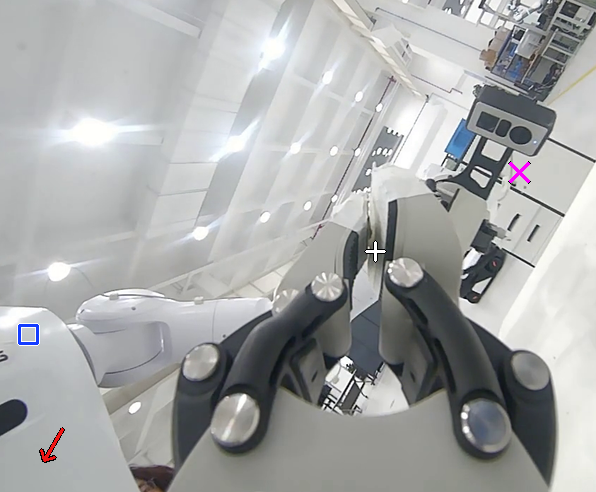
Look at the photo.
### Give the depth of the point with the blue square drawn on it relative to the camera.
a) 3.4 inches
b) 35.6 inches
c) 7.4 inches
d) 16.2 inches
d

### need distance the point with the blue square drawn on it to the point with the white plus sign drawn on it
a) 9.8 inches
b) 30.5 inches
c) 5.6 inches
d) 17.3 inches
d

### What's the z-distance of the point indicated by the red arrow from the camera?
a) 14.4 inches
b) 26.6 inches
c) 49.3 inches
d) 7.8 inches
a

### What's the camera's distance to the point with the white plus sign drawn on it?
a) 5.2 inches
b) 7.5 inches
a

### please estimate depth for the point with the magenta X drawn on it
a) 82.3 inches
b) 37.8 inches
a

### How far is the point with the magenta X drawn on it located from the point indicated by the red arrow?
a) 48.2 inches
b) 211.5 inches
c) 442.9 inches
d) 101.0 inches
d

